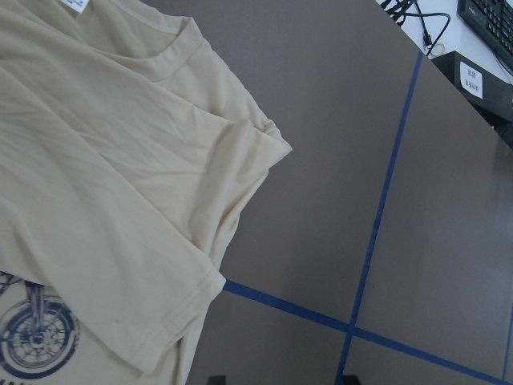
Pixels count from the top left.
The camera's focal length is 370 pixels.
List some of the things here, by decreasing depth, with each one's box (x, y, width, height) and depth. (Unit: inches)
1. black keyboard: [458, 0, 55, 69]; 33.3 in
2. black box: [431, 51, 82, 75]; 29.0 in
3. cream t-shirt: [0, 0, 290, 385]; 11.6 in

